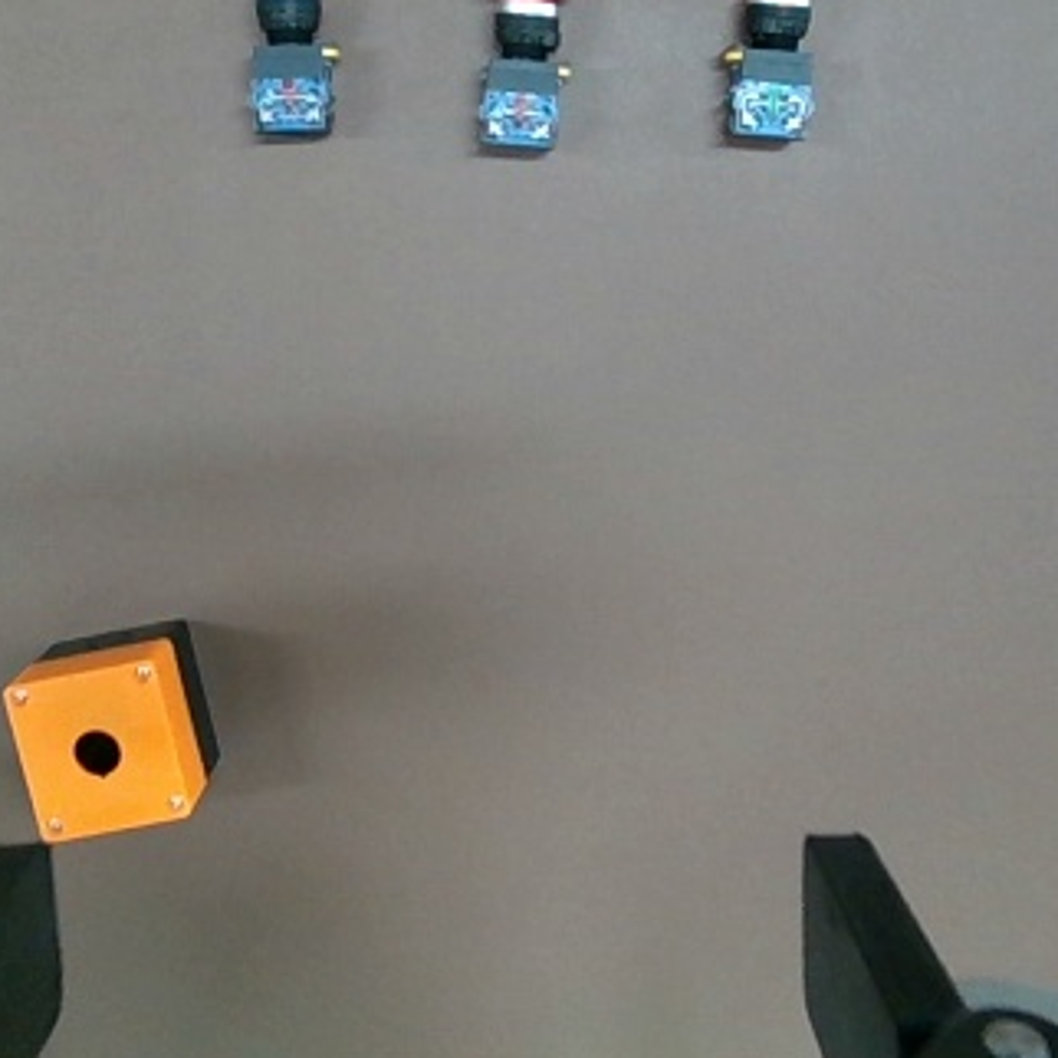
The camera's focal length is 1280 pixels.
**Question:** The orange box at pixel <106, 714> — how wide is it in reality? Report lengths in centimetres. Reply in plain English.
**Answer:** The orange box at pixel <106, 714> is approximately 8.5 centimetres in width.

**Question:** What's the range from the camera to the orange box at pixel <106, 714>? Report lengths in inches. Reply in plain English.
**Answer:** The distance from the camera to the orange box at pixel <106, 714> is 22.8 inches.

